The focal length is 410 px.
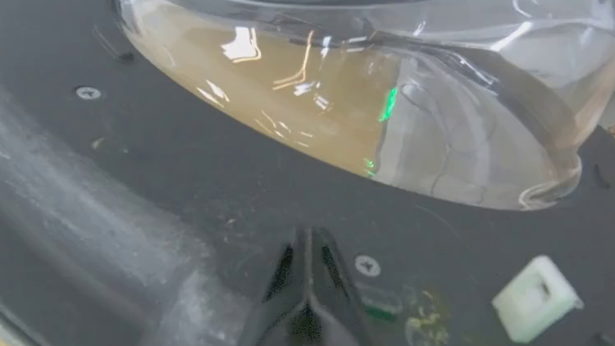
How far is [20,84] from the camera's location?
0.143 metres

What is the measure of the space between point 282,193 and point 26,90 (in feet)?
0.320

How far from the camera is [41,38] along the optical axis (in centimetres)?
17.1

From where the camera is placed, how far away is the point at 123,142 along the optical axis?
0.469 ft

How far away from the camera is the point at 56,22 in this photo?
0.599ft

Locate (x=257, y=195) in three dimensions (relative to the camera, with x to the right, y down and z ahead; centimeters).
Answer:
(-1.8, 0.8, 14.4)

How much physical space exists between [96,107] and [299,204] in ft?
0.274

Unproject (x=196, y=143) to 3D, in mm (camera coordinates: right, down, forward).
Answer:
(-43, -11, 156)

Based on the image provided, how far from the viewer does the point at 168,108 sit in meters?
0.166

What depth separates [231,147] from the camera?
0.523ft

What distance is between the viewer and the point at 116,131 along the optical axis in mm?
145

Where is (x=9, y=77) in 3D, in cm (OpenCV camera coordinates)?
(-10.6, -3.4, 14.4)

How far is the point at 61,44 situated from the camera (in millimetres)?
172

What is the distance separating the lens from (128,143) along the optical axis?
0.143 meters
